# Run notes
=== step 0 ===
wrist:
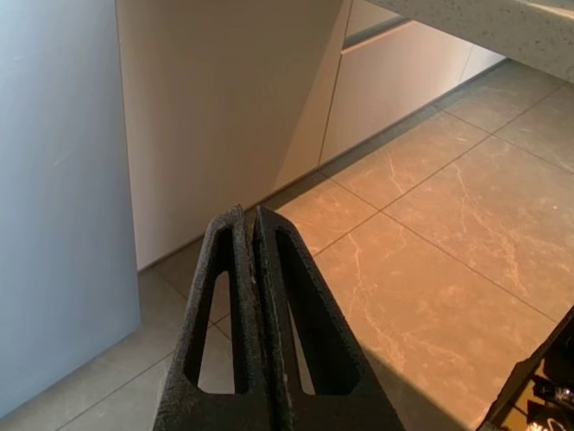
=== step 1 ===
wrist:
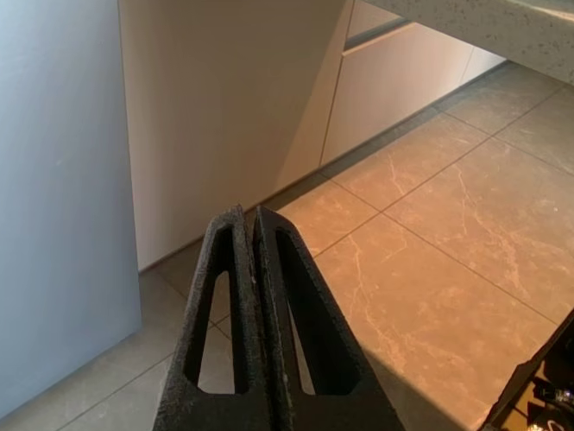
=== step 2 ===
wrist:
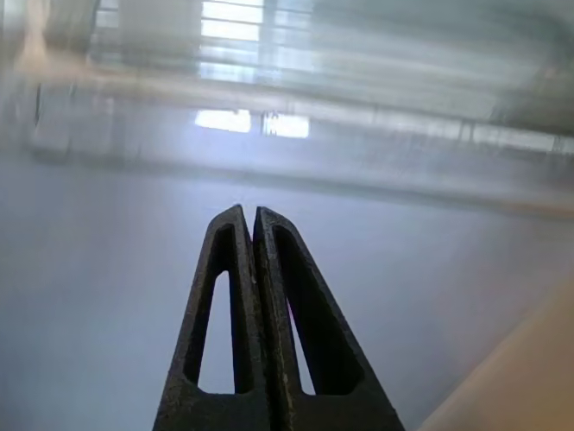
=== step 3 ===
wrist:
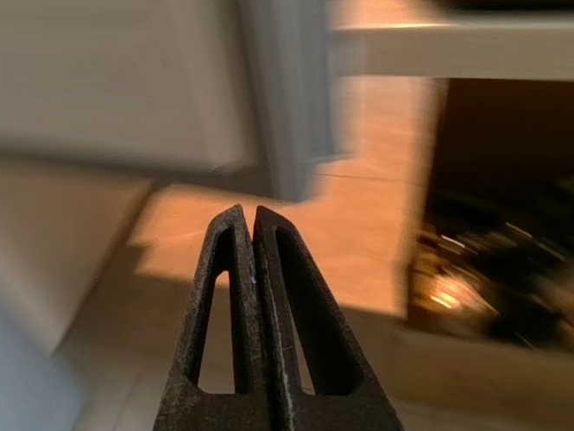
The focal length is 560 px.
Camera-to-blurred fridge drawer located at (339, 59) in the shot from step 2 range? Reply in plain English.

The image puts the blurred fridge drawer located at (339, 59) in the shot from step 2 at a depth of 46.8 centimeters.

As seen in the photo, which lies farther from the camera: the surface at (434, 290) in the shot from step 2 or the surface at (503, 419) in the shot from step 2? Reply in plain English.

Of the surface at (434, 290) in the shot from step 2 and the surface at (503, 419) in the shot from step 2, the more remote from the camera is the surface at (503, 419) in the shot from step 2.

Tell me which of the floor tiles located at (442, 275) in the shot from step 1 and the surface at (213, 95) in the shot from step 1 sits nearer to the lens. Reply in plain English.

Of the surface at (213, 95) in the shot from step 1 and the floor tiles located at (442, 275) in the shot from step 1, the one nearer the lens is the surface at (213, 95) in the shot from step 1.

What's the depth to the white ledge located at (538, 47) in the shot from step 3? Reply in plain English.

Along the camera's viewing axis, the white ledge located at (538, 47) in the shot from step 3 is 40.8 centimeters out.

